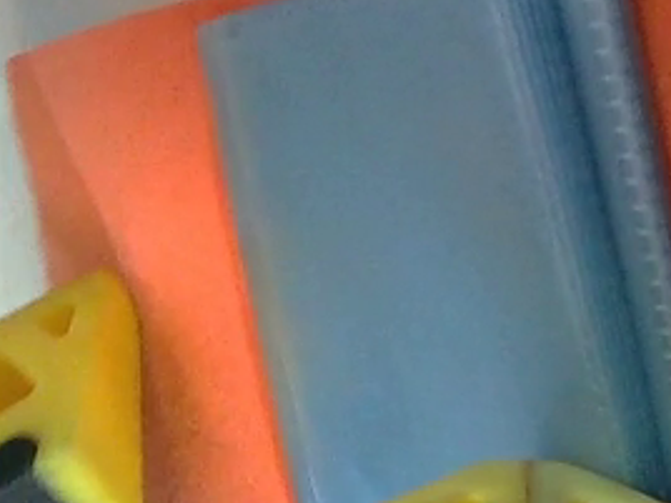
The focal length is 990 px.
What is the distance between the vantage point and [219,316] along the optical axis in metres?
0.145

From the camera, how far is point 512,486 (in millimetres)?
85

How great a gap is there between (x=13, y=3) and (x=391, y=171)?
15.9 centimetres

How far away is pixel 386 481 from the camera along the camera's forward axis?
0.382 feet

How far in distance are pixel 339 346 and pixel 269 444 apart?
1.29 inches

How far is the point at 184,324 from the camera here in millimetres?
154

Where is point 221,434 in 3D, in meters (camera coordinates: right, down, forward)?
(-0.016, 0.027, 0.154)

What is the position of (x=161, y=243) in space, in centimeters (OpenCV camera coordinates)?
(-2.5, -0.1, 15.2)

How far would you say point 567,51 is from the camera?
78 millimetres

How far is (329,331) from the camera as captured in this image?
118 mm

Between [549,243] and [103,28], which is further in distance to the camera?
[103,28]

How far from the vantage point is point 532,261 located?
8.5 centimetres

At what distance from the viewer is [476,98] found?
8.5cm

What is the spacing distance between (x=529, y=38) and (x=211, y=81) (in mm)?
57

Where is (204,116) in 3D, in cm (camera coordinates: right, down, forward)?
(-1.7, -1.8, 13.2)

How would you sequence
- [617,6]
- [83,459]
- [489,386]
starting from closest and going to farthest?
[617,6], [489,386], [83,459]

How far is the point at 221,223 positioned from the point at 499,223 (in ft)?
0.189

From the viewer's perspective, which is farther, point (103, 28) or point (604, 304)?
point (103, 28)

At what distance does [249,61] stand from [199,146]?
0.071ft

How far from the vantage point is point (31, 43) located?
0.224 meters

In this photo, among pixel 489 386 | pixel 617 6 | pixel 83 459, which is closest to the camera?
pixel 617 6

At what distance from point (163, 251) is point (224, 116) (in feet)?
0.110
